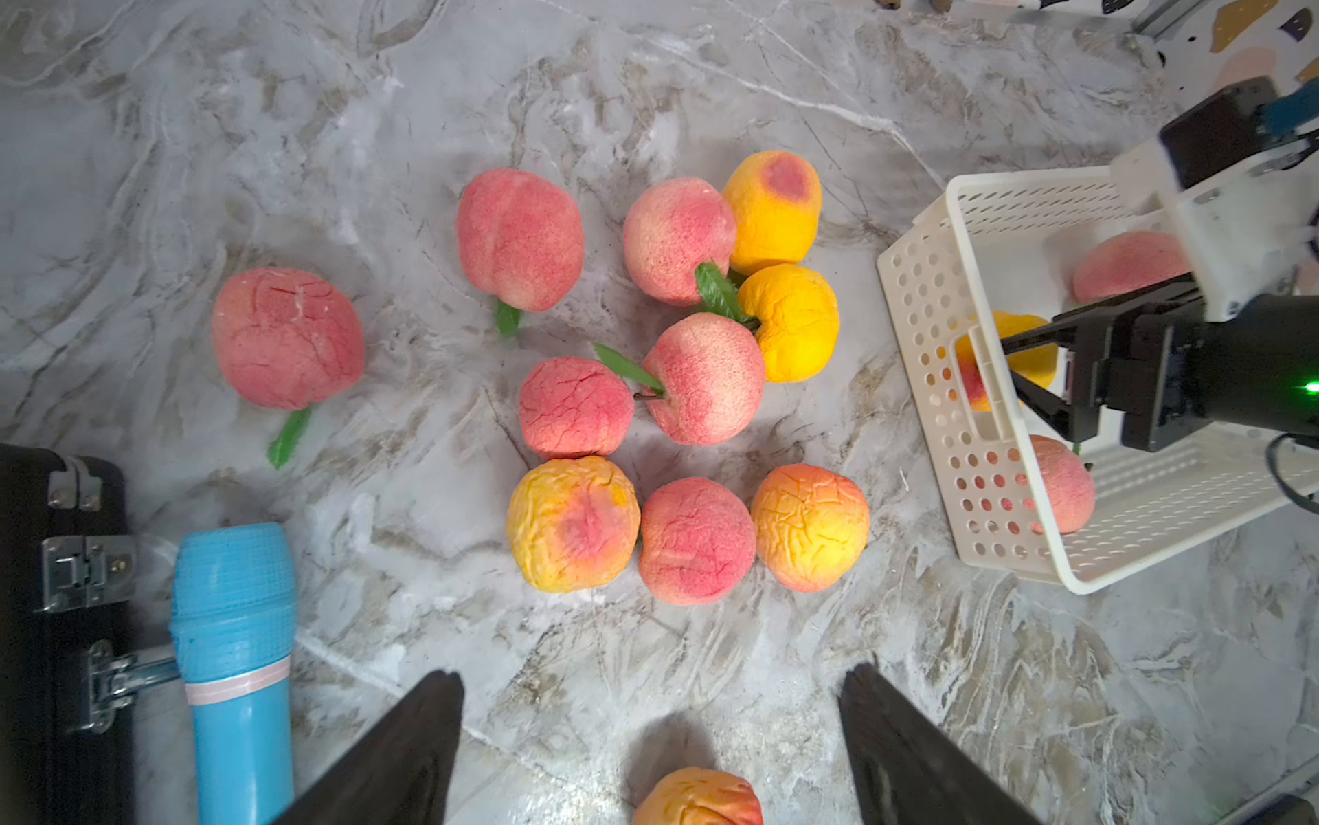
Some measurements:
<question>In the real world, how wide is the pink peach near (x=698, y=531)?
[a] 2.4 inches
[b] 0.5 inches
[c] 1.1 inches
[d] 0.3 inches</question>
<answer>[a] 2.4 inches</answer>
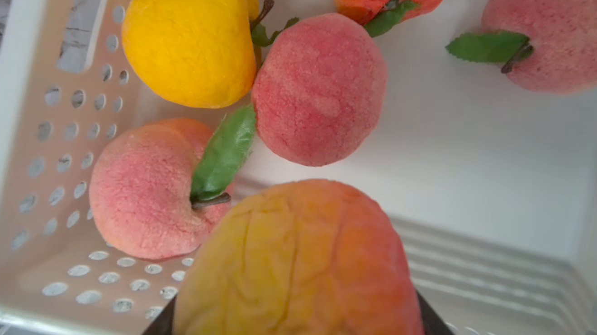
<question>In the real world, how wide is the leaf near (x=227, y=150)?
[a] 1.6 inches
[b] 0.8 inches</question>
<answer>[b] 0.8 inches</answer>
